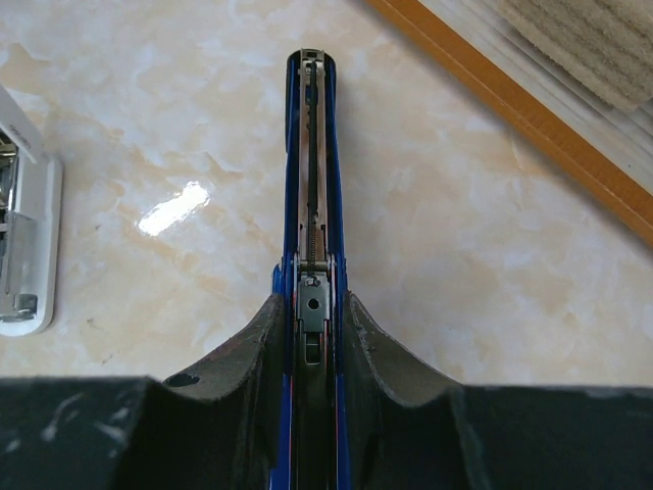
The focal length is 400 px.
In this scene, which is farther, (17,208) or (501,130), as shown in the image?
(501,130)

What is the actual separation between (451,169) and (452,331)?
0.094m

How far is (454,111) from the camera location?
24.6cm

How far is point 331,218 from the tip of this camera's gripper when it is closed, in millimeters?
34

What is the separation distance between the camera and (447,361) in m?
0.216

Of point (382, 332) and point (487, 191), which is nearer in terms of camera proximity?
point (382, 332)

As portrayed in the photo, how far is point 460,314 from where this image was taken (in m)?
0.221

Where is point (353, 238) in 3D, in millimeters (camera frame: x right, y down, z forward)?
(16, -6, 230)

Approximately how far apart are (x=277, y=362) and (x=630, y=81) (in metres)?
0.234

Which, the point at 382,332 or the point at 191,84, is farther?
the point at 191,84

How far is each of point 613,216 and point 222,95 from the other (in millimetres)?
246

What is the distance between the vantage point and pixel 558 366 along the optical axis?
215 millimetres

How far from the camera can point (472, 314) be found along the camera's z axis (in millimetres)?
221

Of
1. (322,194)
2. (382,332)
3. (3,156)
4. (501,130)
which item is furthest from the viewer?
(501,130)

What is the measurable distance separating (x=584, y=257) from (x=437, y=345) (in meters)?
0.100

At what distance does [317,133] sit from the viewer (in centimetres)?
17.0

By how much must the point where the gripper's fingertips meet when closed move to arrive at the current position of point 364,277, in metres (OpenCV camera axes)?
(0.025, -0.004, 0.077)

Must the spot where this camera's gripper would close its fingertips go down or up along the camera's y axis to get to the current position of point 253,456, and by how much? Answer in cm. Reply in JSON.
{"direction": "down", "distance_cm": 1.7}

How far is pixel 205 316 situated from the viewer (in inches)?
8.73

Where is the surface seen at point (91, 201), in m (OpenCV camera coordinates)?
(-0.140, -0.028, 0.236)

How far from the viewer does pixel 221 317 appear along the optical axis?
22.2 cm

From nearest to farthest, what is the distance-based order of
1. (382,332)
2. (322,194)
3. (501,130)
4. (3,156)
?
(382,332) < (322,194) < (3,156) < (501,130)

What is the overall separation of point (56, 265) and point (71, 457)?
0.240 metres

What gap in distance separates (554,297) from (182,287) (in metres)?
0.209

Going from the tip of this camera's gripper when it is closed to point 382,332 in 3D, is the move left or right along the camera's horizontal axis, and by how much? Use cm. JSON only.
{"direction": "right", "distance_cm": 1.8}

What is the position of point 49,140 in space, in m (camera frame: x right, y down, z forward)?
(-0.171, -0.067, 0.244)

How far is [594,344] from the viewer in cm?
21.7
